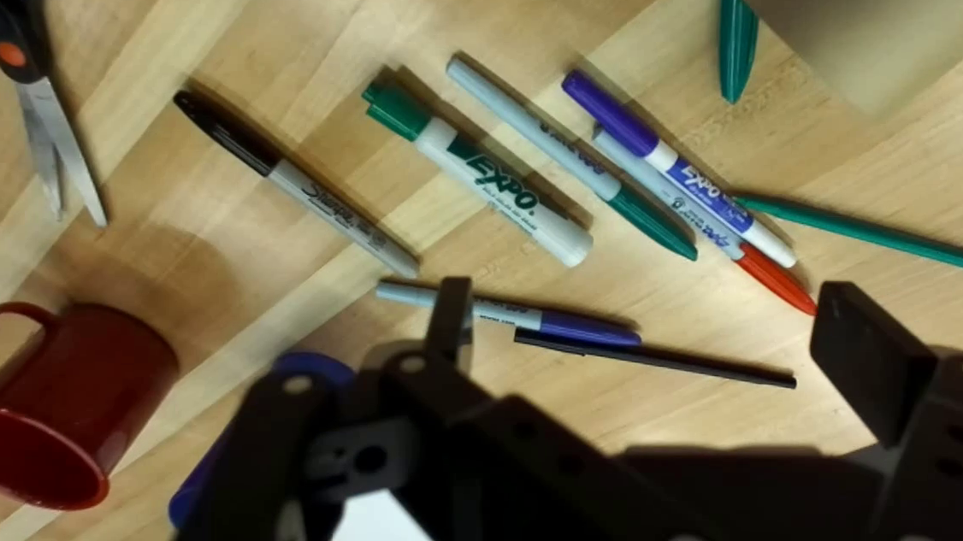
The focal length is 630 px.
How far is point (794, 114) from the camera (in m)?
0.259
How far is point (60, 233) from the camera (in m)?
0.344
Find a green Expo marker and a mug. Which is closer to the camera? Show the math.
Green Expo marker: at (396, 110), depth ≈ 26.0 cm
Mug: at (76, 392), depth ≈ 33.3 cm
Depths: 26.0 < 33.3
Answer: green Expo marker
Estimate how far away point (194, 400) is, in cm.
41.9
